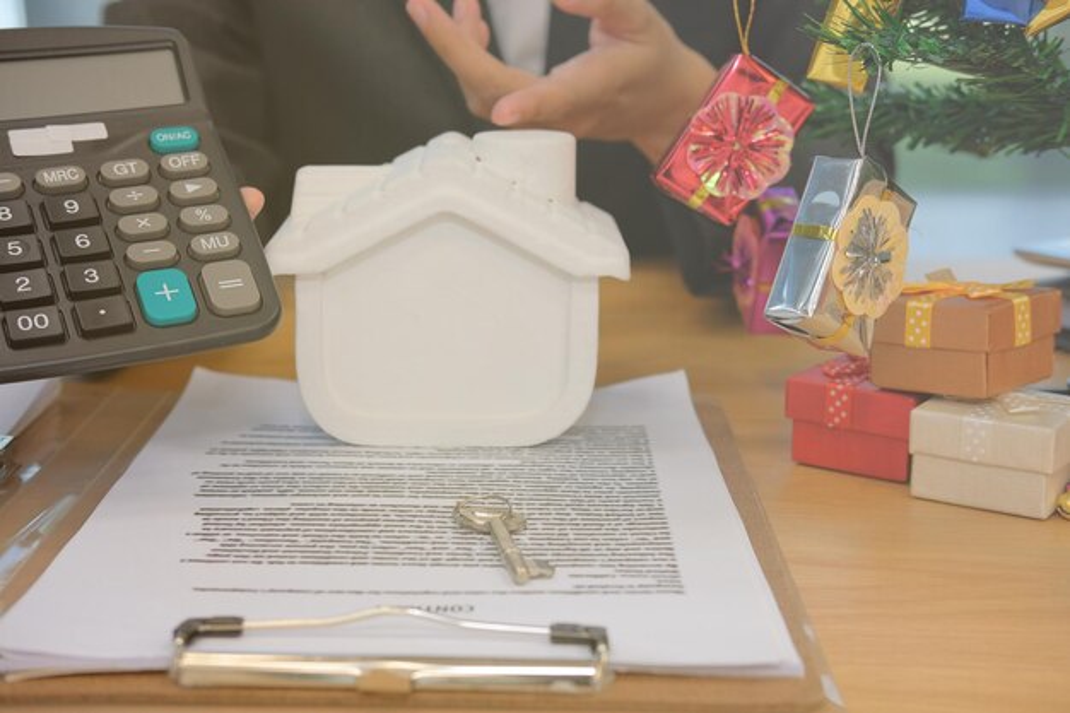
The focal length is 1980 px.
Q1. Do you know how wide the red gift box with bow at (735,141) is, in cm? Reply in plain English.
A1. About 4.1 centimetres.

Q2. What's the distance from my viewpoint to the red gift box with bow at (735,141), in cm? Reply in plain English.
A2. It's roughly 73.7 centimetres from the lens.

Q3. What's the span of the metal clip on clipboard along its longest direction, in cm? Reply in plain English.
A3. Probably 11.9 centimetres.

